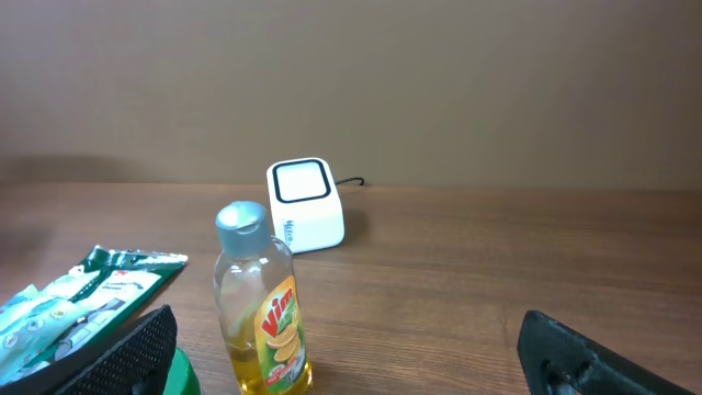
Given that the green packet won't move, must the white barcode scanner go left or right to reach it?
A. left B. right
A
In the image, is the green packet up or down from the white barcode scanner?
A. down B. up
A
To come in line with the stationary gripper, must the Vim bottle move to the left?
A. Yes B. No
B
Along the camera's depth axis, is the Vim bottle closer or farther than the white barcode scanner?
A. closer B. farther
A
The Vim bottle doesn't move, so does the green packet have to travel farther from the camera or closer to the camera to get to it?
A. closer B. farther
A
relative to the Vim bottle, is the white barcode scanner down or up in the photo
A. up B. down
A
